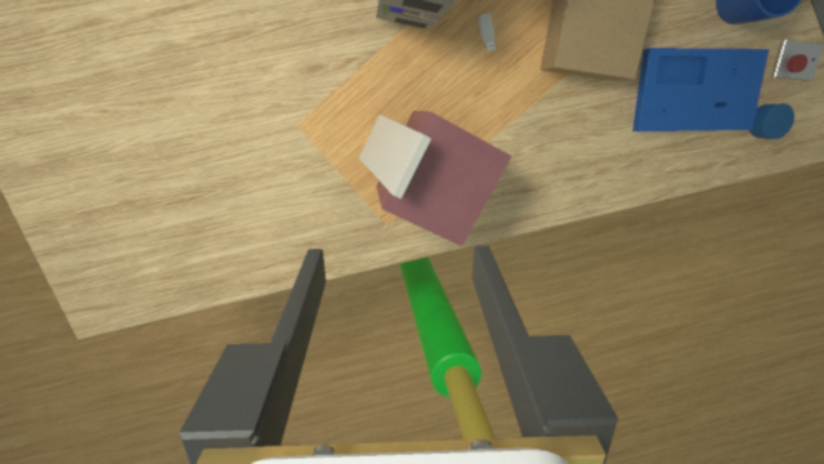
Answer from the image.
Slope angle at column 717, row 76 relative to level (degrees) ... 0°
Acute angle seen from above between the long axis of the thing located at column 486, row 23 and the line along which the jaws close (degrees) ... 74°
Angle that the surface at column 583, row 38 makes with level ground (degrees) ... 0°
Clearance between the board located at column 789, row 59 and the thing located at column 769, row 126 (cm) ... 4.0 centimetres
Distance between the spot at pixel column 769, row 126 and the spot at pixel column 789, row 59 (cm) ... 10.4 centimetres
